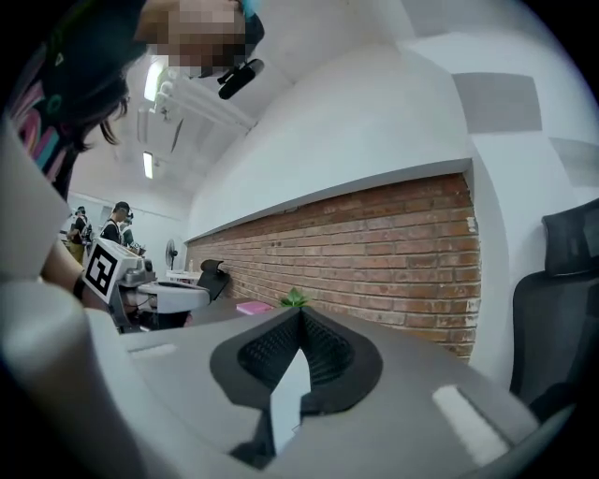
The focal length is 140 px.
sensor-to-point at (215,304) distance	809mm
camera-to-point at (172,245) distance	2998mm
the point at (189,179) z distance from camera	3170mm
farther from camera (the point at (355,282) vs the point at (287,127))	the point at (287,127)
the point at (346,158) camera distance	596mm
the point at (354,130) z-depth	587mm
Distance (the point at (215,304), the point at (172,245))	3652mm
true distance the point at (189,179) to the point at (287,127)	3822mm
